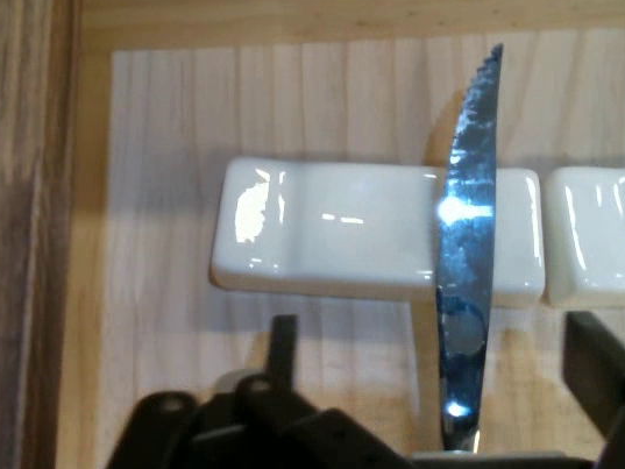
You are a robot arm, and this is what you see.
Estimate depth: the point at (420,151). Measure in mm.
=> 252 mm
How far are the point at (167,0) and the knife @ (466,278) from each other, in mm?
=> 133 mm
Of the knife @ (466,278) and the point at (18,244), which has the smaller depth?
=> the point at (18,244)
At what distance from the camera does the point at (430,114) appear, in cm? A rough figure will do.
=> 25 cm
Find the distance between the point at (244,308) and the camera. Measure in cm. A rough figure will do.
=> 24 cm
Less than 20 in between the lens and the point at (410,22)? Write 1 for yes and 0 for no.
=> 1
